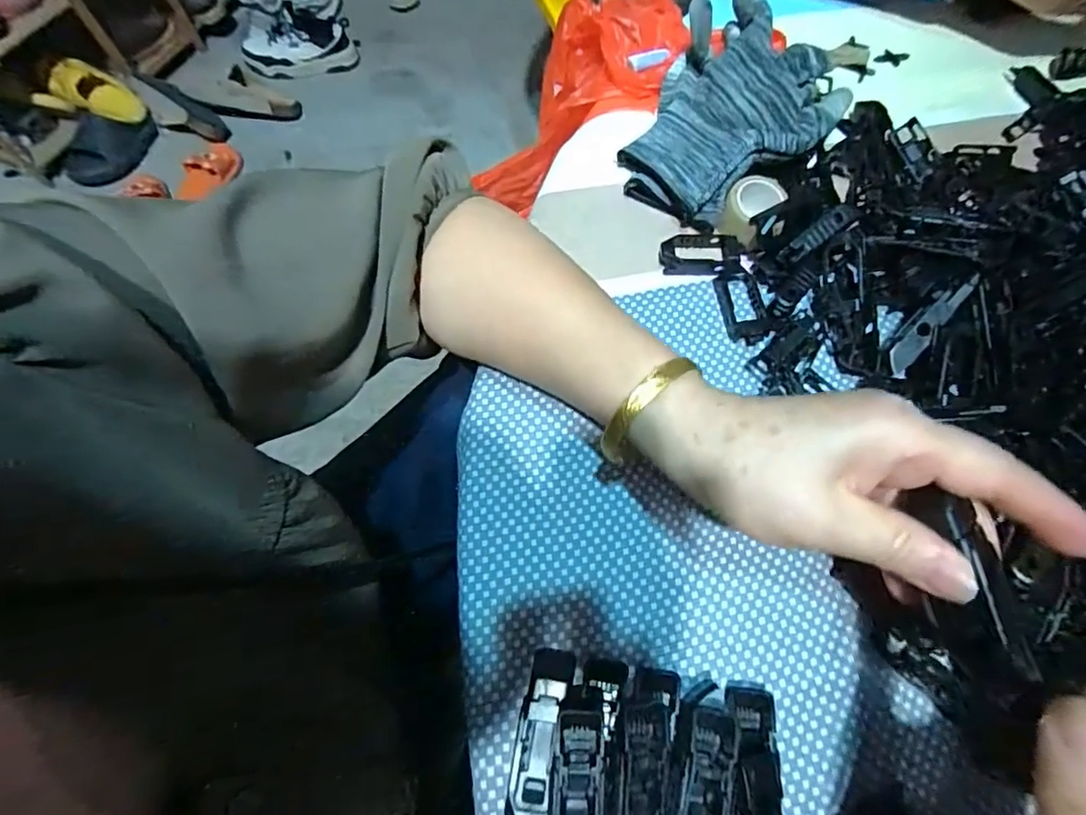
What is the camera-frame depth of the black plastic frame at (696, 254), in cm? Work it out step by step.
Edge pixels: (658, 254), (742, 254)
Real span parallel to the image plane ≈ 5.0 cm
Apparent span = 742 − 658 = 84 px
Focal length ≈ 550 px
Depth = focal length × real span / apparent span = 550 × 5.0 / 84 = 32.7 cm
